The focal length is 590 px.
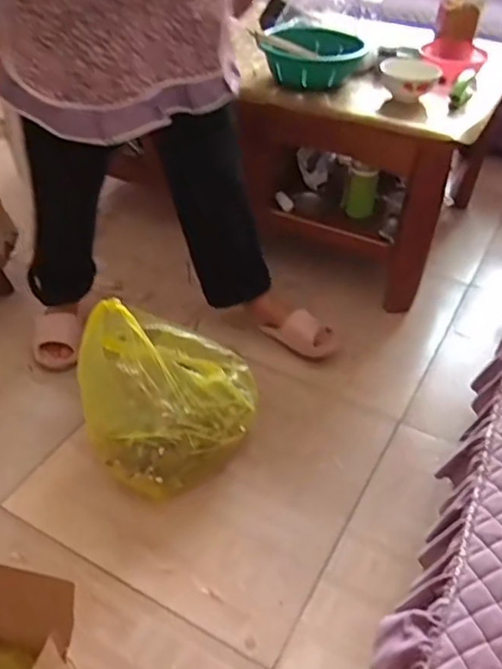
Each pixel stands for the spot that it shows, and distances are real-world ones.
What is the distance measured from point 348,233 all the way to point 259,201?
24.6cm

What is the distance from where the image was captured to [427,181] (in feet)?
4.397

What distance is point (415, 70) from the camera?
53.50 inches

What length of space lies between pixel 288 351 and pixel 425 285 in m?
0.560

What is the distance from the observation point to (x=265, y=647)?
959mm

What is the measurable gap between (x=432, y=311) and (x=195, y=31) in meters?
0.980

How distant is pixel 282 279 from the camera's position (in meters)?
1.552

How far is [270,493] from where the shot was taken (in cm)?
116.3

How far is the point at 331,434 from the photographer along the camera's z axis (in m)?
1.255

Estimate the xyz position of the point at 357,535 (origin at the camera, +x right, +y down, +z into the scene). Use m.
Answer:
(0.197, 0.370, 1.086)

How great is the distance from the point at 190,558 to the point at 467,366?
2.728 feet

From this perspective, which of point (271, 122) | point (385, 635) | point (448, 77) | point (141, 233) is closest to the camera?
point (385, 635)

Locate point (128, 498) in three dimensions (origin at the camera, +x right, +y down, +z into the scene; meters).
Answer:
(-0.238, 0.318, 1.151)

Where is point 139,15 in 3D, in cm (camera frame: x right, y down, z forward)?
(-17.0, -48.7, 92.2)

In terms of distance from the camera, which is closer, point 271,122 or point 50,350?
point 50,350

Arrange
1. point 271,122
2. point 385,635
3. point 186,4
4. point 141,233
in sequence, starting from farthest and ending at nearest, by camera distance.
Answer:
point 141,233 → point 271,122 → point 186,4 → point 385,635

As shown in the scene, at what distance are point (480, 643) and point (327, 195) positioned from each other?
128.3 cm

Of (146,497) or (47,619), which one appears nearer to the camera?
(47,619)

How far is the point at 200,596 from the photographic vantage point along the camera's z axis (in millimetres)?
1019

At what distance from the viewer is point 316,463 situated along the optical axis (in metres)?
1.208

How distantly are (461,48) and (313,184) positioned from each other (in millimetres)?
515

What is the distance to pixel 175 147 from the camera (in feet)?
3.981
